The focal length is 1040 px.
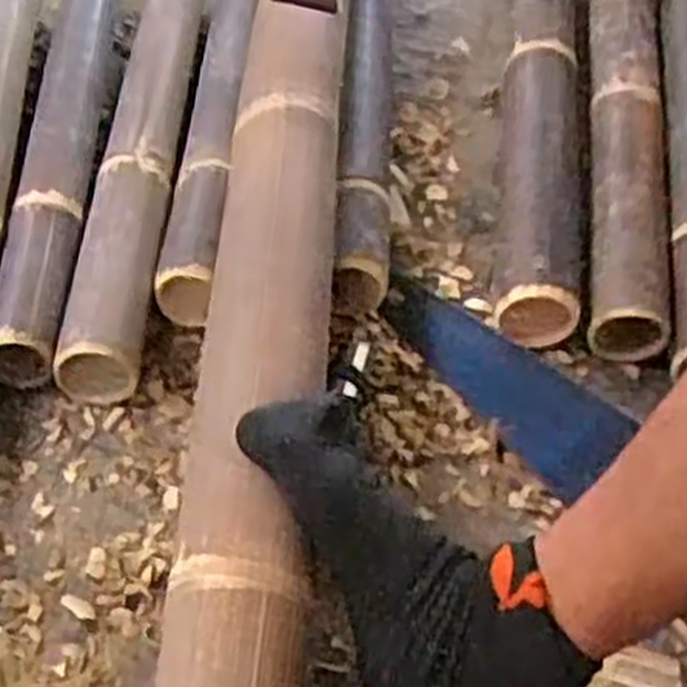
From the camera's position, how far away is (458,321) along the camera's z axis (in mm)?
847

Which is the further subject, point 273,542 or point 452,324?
point 452,324

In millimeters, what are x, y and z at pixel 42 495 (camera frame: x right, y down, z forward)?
(-212, 106, 711)

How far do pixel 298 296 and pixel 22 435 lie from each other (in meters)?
0.230

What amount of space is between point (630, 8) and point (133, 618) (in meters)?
0.667

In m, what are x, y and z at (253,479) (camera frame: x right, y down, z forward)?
(-0.051, 0.078, 0.588)

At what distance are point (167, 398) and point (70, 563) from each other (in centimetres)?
15.6

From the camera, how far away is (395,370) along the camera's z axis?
80.9 cm

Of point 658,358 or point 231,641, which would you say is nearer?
point 231,641

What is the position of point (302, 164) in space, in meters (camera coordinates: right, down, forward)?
(-0.032, -0.133, 0.798)

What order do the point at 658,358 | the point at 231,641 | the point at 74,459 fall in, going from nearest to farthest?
the point at 231,641
the point at 74,459
the point at 658,358

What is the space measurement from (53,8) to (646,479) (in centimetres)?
84.0

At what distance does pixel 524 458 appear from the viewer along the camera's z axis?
0.771m

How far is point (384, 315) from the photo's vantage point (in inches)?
32.70

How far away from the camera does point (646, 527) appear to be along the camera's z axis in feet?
1.679

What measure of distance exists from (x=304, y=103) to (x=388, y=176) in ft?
0.364

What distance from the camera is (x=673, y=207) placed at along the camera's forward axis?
0.864 meters

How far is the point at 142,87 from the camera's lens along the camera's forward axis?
892mm

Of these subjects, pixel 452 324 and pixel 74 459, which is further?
pixel 452 324

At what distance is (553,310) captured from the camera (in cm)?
81.1

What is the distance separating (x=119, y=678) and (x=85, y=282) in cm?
28.6

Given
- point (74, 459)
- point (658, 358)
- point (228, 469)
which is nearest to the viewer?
point (228, 469)

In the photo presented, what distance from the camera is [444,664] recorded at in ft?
2.028
